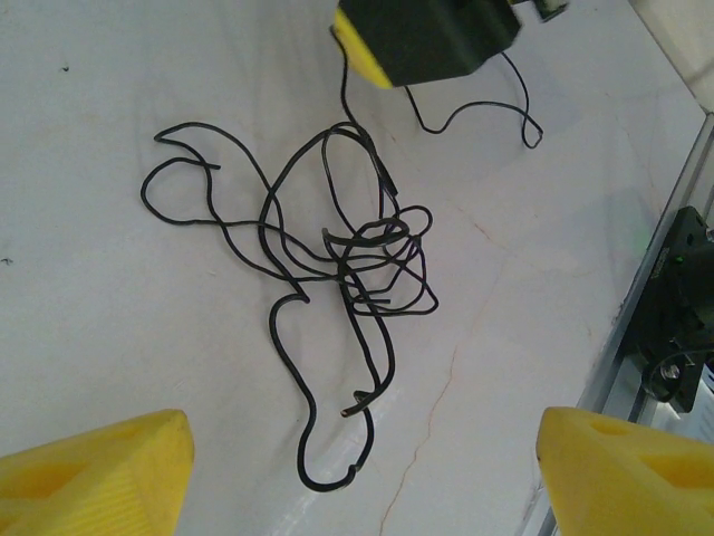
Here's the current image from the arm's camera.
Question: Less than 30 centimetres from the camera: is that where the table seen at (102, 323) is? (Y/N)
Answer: Y

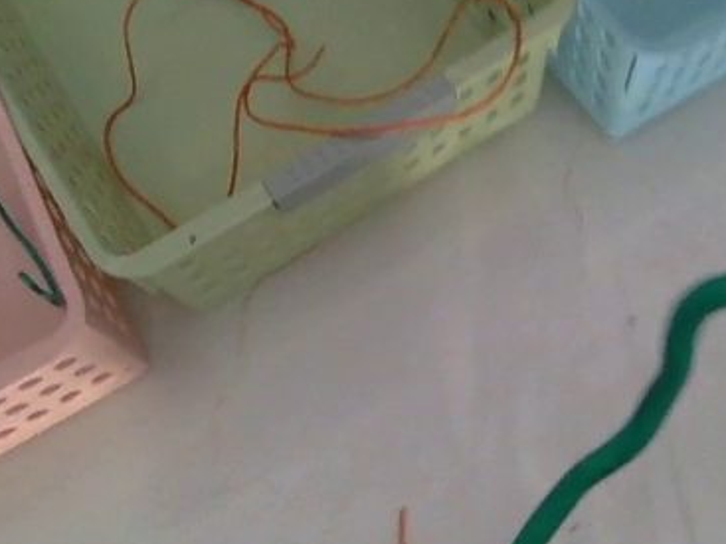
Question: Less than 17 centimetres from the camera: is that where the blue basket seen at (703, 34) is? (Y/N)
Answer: N

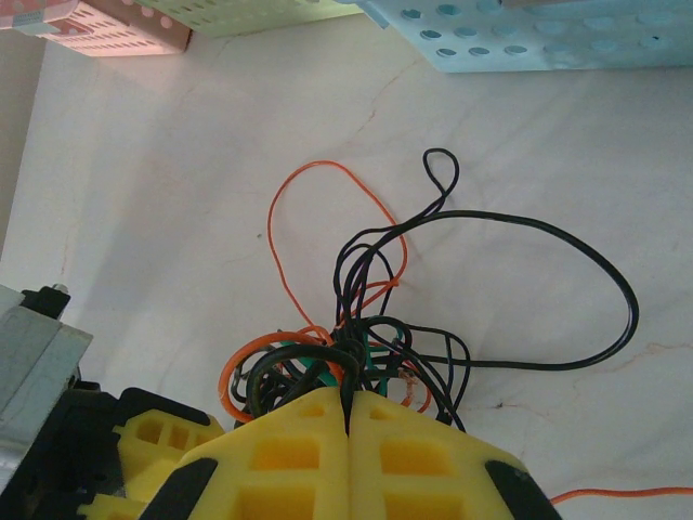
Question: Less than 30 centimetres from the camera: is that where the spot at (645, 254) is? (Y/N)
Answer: Y

